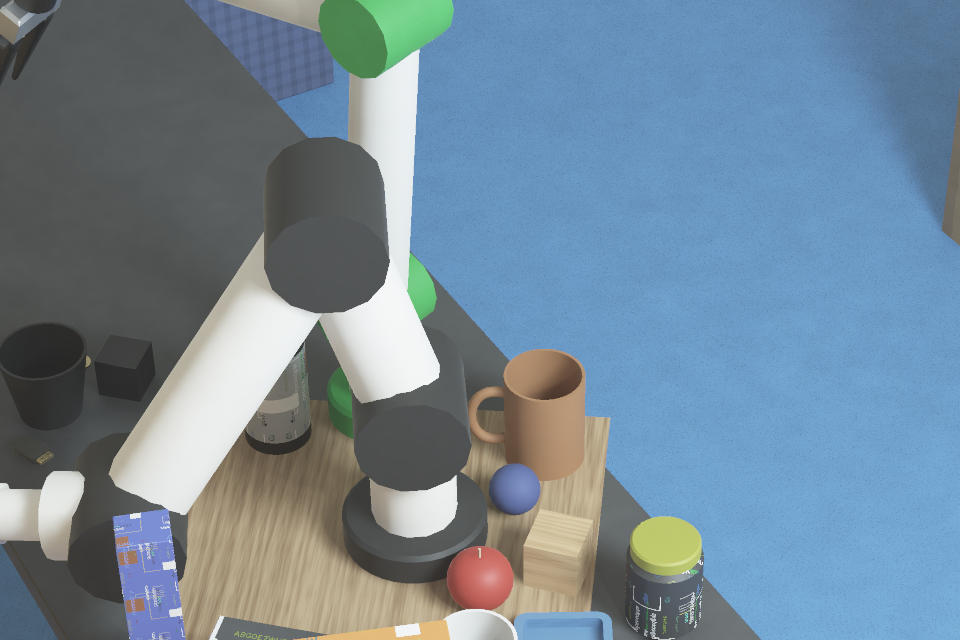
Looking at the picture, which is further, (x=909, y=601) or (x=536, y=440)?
(x=909, y=601)

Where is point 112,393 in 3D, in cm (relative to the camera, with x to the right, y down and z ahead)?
(-36.7, 7.3, 247.5)

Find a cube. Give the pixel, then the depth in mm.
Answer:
[125,368], 2448 mm

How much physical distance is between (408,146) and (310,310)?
221mm

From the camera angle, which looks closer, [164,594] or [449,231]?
[164,594]

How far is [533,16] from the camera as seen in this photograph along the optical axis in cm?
436.7

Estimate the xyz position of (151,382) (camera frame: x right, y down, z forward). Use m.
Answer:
(-0.331, 0.063, 2.496)

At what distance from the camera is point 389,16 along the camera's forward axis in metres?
2.091

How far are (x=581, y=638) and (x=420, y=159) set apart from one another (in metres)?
1.918

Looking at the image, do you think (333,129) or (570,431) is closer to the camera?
(570,431)

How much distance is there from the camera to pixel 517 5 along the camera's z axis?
4.395 meters

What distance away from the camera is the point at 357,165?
2.076 m

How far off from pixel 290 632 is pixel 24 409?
0.455 meters

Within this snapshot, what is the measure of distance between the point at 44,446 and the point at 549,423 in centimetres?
49.7

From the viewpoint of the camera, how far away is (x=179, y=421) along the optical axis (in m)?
2.113

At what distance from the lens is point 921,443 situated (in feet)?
11.444

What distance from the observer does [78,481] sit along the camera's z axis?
217.5cm

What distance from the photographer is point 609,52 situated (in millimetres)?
4273
